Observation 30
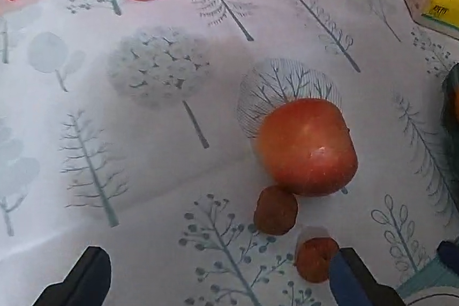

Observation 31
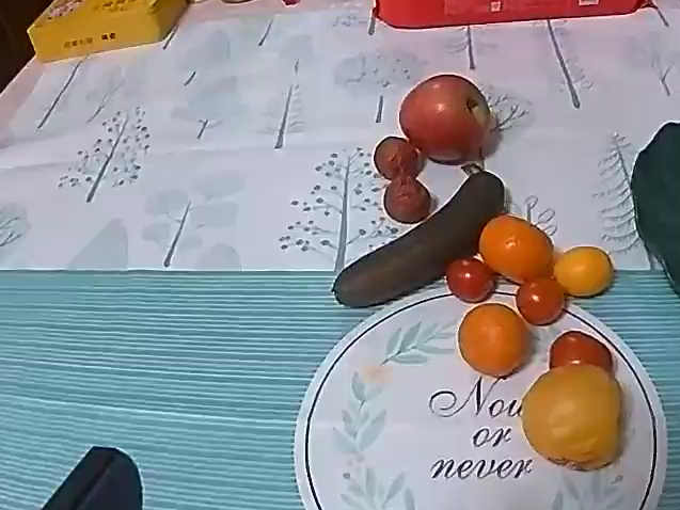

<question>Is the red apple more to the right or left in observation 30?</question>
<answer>right</answer>
